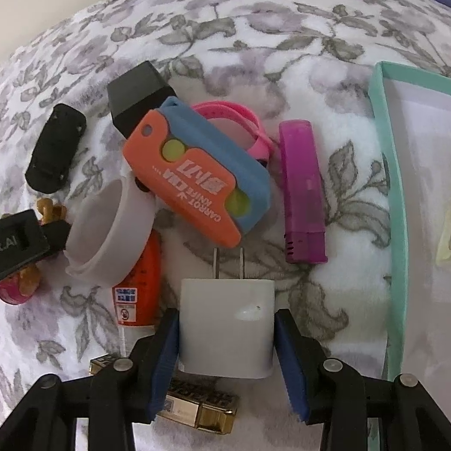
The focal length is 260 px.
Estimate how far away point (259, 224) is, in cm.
13.6
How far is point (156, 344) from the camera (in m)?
0.088
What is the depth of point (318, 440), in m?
0.106
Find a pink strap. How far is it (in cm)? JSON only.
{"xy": [237, 112], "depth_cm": 13.3}
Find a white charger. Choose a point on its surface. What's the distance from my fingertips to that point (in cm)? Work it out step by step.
Where the fingertips would meet: at (226, 318), depth: about 12.9 cm
White charger: at (225, 315), depth: about 10.7 cm
Forward = object depth - fingertip depth = 10.7 - 12.9 = -2.2 cm
Right of the fingertips: about -0.1 cm
Down from the fingertips: about -0.7 cm
Total distance = sqrt(forward^2 + right^2 + down^2) = sqrt((-2.2)^2 + (-0.1)^2 + (-0.7)^2) = 2.3 cm
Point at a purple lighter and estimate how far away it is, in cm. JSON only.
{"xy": [304, 211], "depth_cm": 12.3}
